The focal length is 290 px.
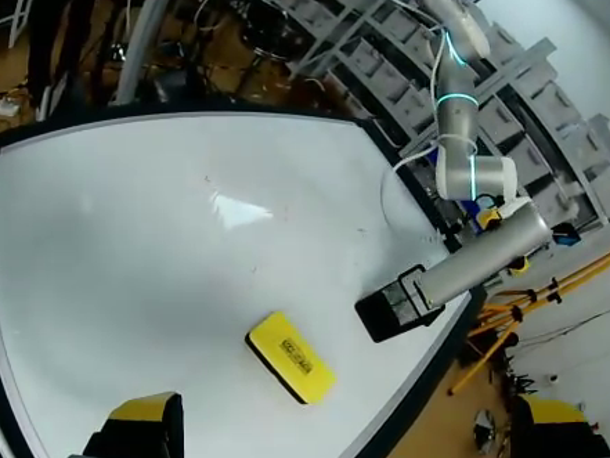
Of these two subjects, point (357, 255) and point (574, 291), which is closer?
point (357, 255)

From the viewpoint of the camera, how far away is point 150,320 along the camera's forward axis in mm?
266

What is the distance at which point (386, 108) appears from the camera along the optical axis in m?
2.08

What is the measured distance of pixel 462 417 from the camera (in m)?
1.43

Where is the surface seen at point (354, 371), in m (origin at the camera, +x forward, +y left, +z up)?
(0.360, -0.065, -0.193)

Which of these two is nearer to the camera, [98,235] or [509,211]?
[98,235]

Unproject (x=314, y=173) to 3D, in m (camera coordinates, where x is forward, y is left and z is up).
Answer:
(0.561, -0.017, 0.108)

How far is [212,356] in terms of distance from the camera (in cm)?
28.0

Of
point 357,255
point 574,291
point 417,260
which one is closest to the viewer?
point 357,255

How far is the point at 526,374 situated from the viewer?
75.08 inches

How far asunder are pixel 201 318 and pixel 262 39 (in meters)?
1.63

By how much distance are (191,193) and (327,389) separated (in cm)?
30.9

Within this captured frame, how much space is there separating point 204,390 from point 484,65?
224.1cm

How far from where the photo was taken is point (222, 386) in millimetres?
265

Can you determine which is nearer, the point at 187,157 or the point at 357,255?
the point at 187,157

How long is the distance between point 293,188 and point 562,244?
5.965 ft

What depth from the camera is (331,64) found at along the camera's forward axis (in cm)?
233.3

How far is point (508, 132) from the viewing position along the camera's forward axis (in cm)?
141.1

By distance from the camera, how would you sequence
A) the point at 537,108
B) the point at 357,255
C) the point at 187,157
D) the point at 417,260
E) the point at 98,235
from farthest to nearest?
the point at 537,108 > the point at 417,260 > the point at 357,255 > the point at 187,157 > the point at 98,235

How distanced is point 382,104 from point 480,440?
263.8 cm

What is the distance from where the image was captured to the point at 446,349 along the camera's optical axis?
489mm

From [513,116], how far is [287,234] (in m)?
1.74

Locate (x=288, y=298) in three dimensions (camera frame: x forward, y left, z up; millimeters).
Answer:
(375, 23, -90)
